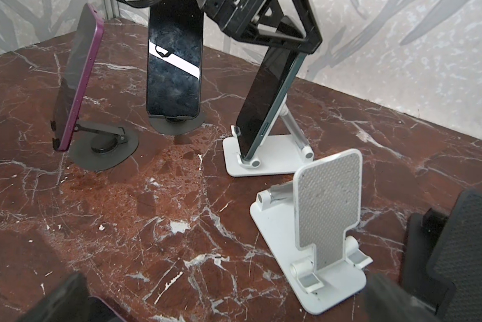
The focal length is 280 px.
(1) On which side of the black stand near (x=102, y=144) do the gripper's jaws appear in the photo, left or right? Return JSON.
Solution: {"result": "right"}
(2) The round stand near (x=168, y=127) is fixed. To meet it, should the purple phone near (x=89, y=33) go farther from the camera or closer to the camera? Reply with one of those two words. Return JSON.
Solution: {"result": "farther"}
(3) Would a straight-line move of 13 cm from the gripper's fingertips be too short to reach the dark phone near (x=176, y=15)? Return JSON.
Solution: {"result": true}
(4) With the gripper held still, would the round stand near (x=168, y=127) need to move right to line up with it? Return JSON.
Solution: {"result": true}
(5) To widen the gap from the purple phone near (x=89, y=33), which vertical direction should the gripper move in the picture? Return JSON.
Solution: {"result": "down"}
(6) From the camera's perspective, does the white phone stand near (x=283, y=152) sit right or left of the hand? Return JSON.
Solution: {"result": "right"}
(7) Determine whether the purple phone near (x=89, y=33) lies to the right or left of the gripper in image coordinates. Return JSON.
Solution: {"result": "left"}
